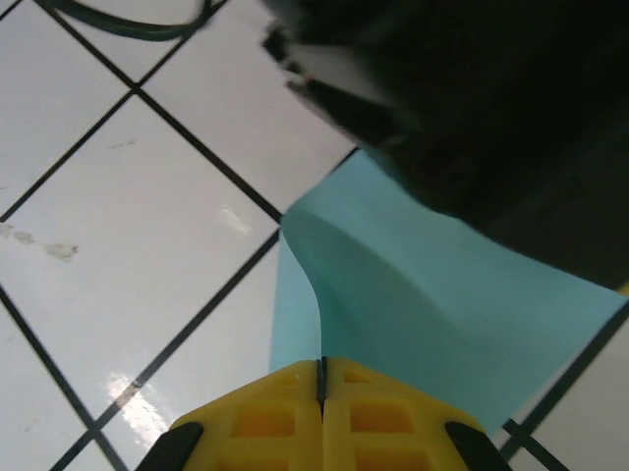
Operator: How much distance separates the camera from the spot at [435, 324]? Give it in centimetres.
Robot: 12.6
Operator: Estimate the depth separation of the spot at [265, 127] relative to the spot at [410, 266]. Give it in centimetres.
Robot: 2.5
Operator: Which would the camera see as farther away: the spot at [71, 294] or the spot at [493, 178]?
Robot: spot at [71, 294]
